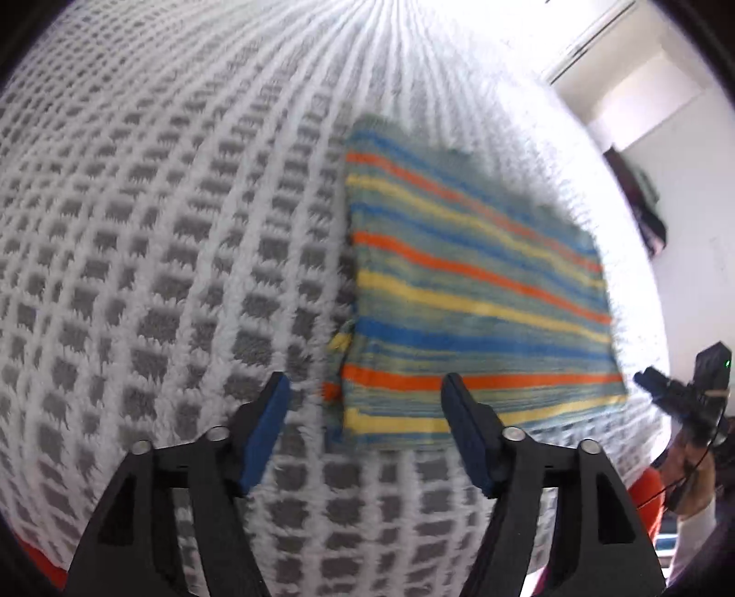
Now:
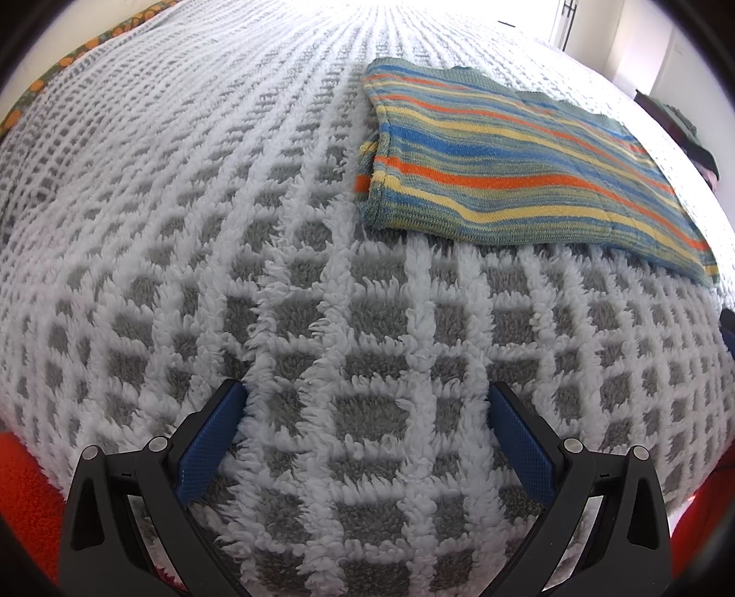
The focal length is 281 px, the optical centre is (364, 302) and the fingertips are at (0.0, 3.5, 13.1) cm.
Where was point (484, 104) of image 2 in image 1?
[469, 242]
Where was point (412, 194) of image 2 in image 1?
[376, 430]
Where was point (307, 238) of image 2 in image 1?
[287, 446]
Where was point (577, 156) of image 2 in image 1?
[533, 323]
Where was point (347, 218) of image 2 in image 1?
[318, 430]
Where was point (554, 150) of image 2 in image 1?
[515, 324]
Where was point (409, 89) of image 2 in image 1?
[396, 211]
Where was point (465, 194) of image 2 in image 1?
[419, 401]
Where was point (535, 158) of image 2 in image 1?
[492, 349]
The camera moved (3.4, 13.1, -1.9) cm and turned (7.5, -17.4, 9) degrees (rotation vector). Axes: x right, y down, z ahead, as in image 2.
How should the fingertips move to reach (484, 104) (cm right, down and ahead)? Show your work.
In image 1: (469, 242)
Lens distortion: too large to triangulate
Estimated depth ~ 19.0 cm
Right of the camera ~ 10.8 cm
Down from the camera ~ -17.9 cm
Offset = (right, down, depth) - fingertips = (10.8, -17.9, 19.0) - (0.0, 3.5, 13.1) = (10.8, -21.4, 5.9) cm
Would the fingertips close on that exact spot? no
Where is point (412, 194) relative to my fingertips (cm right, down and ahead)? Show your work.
In image 1: (376, 430)
Lens distortion: small
Without the rotation = (376, 430) rotated by (-7.5, 17.4, -9) degrees = (497, 479)
Disparity in y = 479 - 194 = 285 px
Pixels from centre = 479 - 302 = 177 px
Depth = (focal length * move down - pixels from centre * move ahead) / disparity = (281 * 13.1 - 177 * (-1.9)) / 285 = (3681.1 - (-336.3)) / 285 = 4017.4 / 285 = 14.1 cm
Right of the camera ~ 2.6 cm
Down from the camera ~ -5.8 cm
Offset = (right, down, depth) - fingertips = (2.6, -5.8, 14.1) - (0.0, 3.5, 13.1) = (2.6, -9.3, 1.0) cm
Would the fingertips close on that exact spot? no
